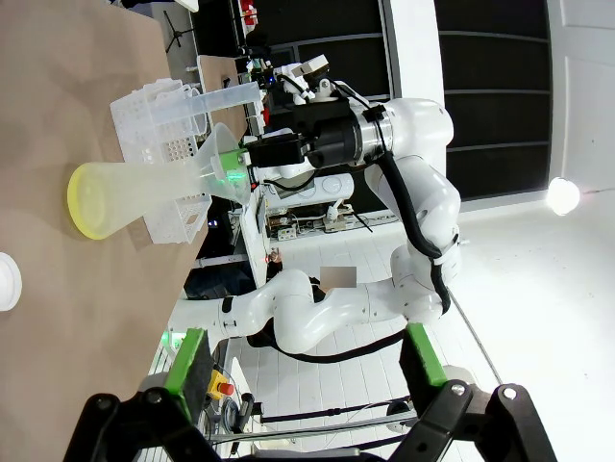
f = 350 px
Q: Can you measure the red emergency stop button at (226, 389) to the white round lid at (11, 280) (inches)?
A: 33.8 inches
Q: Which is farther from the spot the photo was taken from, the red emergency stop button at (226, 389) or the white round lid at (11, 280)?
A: the red emergency stop button
